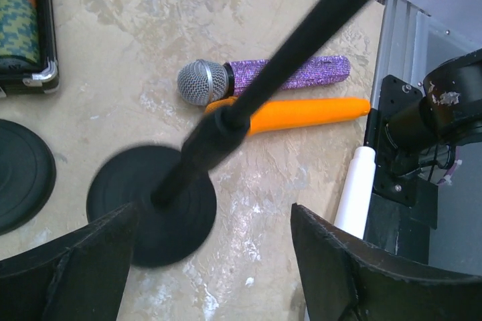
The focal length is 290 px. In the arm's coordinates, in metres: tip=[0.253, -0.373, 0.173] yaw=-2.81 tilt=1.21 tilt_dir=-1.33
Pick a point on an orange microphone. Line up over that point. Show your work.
Orange microphone: pixel (282, 114)
Spot straight below the gripper: (182, 237)
Error right in the picture ≈ 0.106 m
Error up in the picture ≈ 0.141 m
Picture right, in the arm's axes = (cos(yaw), sin(yaw)) = (cos(-2.81), sin(-2.81)) = (-0.946, -0.326)
Picture up, in the arm's axes = (-sin(yaw), cos(yaw)) = (0.326, -0.946)
Move = error right × picture right + error up × picture up = 0.106 × (-0.946, -0.326) + 0.141 × (0.326, -0.946) = (-0.054, -0.168) m
New position = tip + move = (0.253, -0.373) + (-0.054, -0.168) = (0.199, -0.541) m
Distance to move = √((-0.054)² + (-0.168)²) = 0.176 m
Lined up before the move (within 0.02 m)? 0.176 ≥ 0.02, so no
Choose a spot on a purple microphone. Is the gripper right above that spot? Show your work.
Purple microphone: pixel (209, 80)
Spot straight below the gripper: (182, 237)
Error right in the picture ≈ 0.015 m
Error up in the picture ≈ 0.159 m
Picture right, in the arm's axes = (cos(yaw), sin(yaw)) = (cos(-2.81), sin(-2.81)) = (-0.946, -0.326)
Picture up, in the arm's axes = (-sin(yaw), cos(yaw)) = (0.326, -0.946)
Move = error right × picture right + error up × picture up = 0.015 × (-0.946, -0.326) + 0.159 × (0.326, -0.946) = (0.038, -0.155) m
New position = tip + move = (0.253, -0.373) + (0.038, -0.155) = (0.291, -0.528) m
Distance to move = √(0.038² + (-0.155)²) = 0.160 m
Lined up (within 0.02 m)? 0.160 ≥ 0.02, so no
